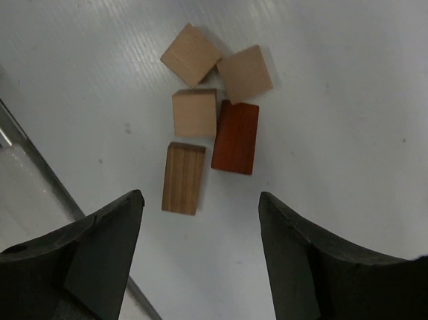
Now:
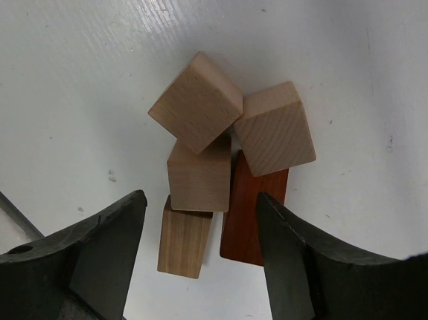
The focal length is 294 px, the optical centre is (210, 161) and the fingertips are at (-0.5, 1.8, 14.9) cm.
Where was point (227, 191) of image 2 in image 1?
[214, 117]
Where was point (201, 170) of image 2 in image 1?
[196, 101]
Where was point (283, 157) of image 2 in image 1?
[251, 87]
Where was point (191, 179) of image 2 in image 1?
[189, 109]
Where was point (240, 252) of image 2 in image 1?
[226, 164]
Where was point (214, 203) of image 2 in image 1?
[206, 127]
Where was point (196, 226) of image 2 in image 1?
[192, 162]
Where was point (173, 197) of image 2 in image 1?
[176, 128]
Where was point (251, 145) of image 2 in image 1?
[229, 79]
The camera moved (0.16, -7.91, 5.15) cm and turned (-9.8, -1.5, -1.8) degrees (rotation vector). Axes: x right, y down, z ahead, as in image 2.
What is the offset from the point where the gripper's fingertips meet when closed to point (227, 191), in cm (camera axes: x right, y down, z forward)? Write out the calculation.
Same point in image 1: (214, 117)
Lens distortion: small
With the camera's turn undone = (214, 117) rotated by (9.8, 1.5, 1.8) degrees = (224, 64)
Disparity in y = 64 - 191 = -127 px
Pixels from centre = 64 - 161 = -97 px
Depth = (focal length * move down - pixels from centre * move ahead) / disparity = (294 * (-7.91) - (-97) * 5.15) / (-127) = (-2325.54 - (-499.55)) / (-127) = -1825.99 / (-127) = 14.4 cm
Right of the camera = (x - centre x) * depth / focal length = (227 - 210) * 14.4 / 294 = 0.8 cm
Down from the camera = (y - centre y) * depth / focal length = (191 - 161) * 14.4 / 294 = 1.5 cm
From the fingertips = (right, down, depth) - fingertips = (0.8, 1.5, 14.4) - (-0.5, 1.8, 14.9) = (1.3, -0.3, -0.5) cm
If I closed now, would that point be between the fingertips? yes
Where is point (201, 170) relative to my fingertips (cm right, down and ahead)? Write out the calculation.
Same point in image 1: (196, 101)
Lens distortion: small
With the camera's turn undone = (196, 101) rotated by (9.8, 1.5, 1.8) degrees = (206, 46)
Disparity in y = 46 - 170 = -124 px
Pixels from centre = 46 - 161 = -115 px
Depth = (focal length * move down - pixels from centre * move ahead) / disparity = (294 * (-7.91) - (-115) * 5.15) / (-124) = (-2325.54 - (-592.25)) / (-124) = -1733.29 / (-124) = 14.0 cm
Right of the camera = (x - centre x) * depth / focal length = (201 - 210) * 14.0 / 294 = -0.4 cm
Down from the camera = (y - centre y) * depth / focal length = (170 - 161) * 14.0 / 294 = 0.4 cm
From the fingertips = (right, down, depth) - fingertips = (-0.4, 0.4, 14.0) - (-0.5, 1.8, 14.9) = (0.1, -1.4, -0.9) cm
If I closed now, would that point be between the fingertips? maybe
